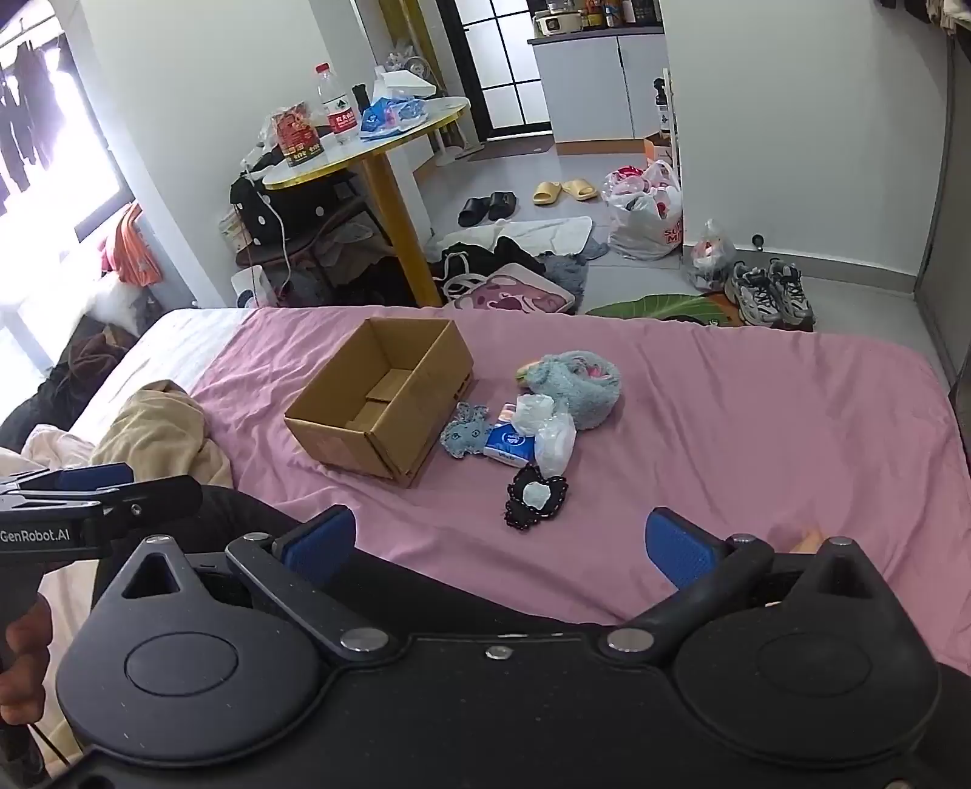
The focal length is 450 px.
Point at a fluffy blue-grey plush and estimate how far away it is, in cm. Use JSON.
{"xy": [577, 383], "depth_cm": 46.7}
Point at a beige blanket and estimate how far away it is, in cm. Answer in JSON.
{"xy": [158, 431], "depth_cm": 51.7}
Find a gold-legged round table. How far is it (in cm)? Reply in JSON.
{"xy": [377, 146], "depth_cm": 77.0}
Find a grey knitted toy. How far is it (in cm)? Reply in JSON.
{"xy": [465, 434], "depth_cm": 50.9}
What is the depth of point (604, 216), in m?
1.728
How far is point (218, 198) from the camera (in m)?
1.331
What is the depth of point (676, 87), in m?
0.980
